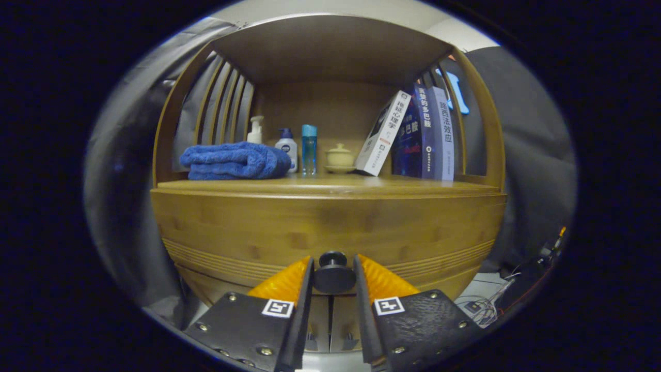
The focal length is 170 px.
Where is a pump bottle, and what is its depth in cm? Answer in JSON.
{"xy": [255, 130], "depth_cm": 40.6}
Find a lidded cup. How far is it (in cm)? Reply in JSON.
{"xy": [340, 156], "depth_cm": 39.6}
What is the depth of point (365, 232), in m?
0.150
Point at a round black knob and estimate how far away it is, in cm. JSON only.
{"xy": [333, 273], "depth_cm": 12.0}
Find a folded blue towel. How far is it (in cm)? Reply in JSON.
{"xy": [234, 161], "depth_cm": 20.3}
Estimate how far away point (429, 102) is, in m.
0.292
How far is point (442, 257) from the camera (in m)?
0.164
